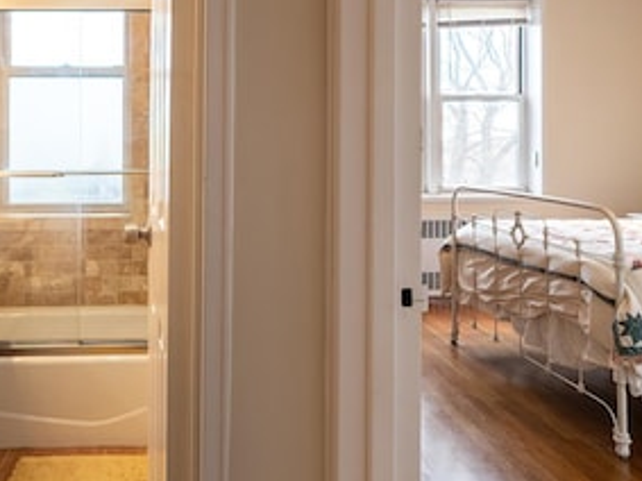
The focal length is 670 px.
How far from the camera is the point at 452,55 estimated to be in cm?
535

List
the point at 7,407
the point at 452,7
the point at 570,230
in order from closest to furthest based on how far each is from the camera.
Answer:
1. the point at 7,407
2. the point at 570,230
3. the point at 452,7

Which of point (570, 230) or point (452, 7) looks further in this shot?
point (452, 7)

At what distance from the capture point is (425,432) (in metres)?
2.95

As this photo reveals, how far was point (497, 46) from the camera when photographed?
543 cm

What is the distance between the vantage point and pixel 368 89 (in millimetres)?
884

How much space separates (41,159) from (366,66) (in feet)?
8.06

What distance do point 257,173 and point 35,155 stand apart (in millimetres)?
2381

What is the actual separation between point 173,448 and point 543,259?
241 cm

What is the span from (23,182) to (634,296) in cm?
253

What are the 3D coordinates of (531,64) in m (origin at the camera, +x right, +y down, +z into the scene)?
(1.61, -1.39, 5.43)

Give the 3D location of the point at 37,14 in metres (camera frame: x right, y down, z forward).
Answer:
(-1.28, -1.02, 2.79)

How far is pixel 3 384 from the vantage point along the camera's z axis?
255 centimetres

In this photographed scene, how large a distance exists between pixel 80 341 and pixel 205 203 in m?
2.14

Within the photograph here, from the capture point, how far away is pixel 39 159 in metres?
2.92

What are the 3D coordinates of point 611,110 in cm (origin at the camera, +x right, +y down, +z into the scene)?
(220, -104, 551)

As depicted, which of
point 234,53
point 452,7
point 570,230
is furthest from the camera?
point 452,7

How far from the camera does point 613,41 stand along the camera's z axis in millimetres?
5449

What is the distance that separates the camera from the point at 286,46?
35.4 inches

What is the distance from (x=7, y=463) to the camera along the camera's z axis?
245 centimetres

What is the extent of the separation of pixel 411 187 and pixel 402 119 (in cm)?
9

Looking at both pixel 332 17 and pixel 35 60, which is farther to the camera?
pixel 35 60

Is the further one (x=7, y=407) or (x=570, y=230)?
(x=570, y=230)
